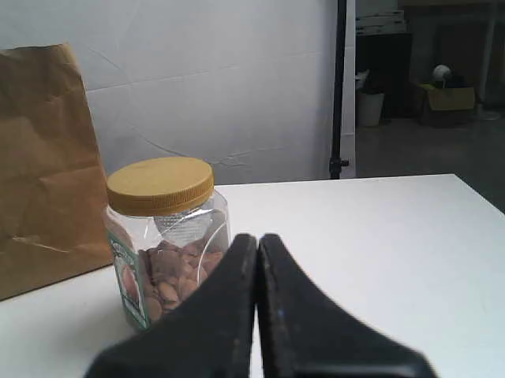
forward gap from the gripper tips along the gripper's axis to the brown paper bag at [44, 165] = 12.1 in
lateral gap from the gripper to the brown paper bag at [44, 165] = Left: 8.9 in
